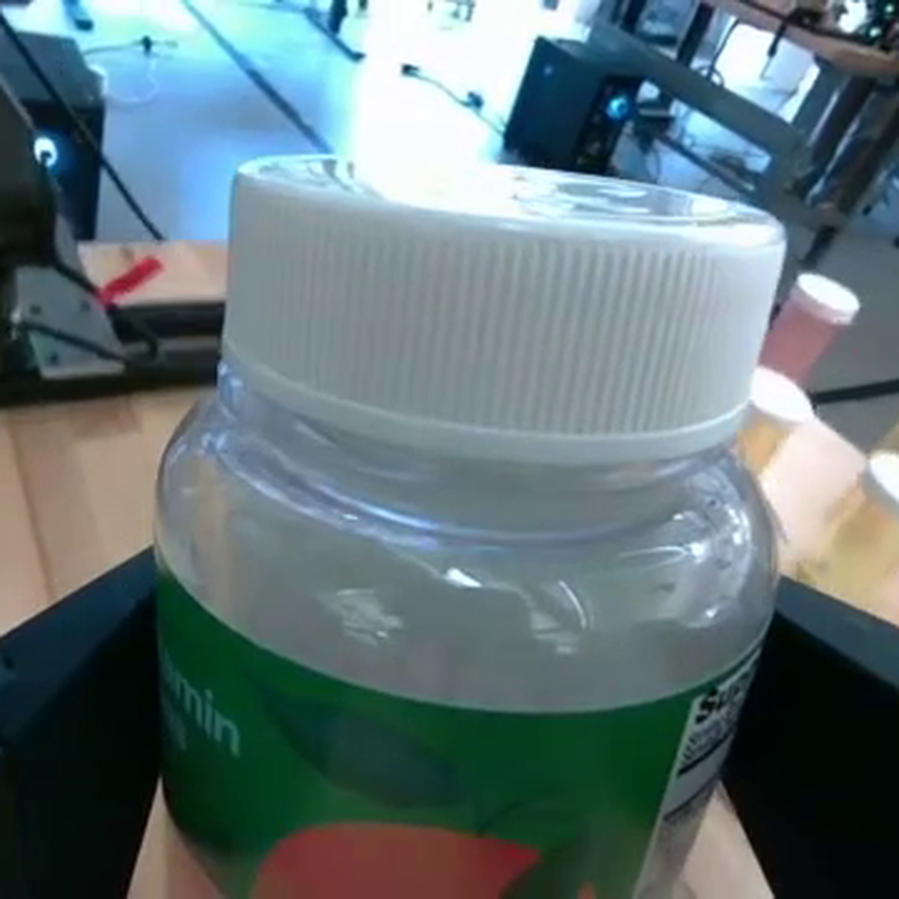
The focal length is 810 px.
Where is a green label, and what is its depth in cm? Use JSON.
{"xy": [353, 795], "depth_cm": 6.4}
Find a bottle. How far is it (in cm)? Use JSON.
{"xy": [463, 525], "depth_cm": 6.3}
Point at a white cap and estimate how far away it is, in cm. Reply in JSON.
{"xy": [503, 313], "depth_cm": 5.7}
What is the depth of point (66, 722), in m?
0.067
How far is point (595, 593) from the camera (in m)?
0.062
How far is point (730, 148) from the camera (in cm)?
338.7
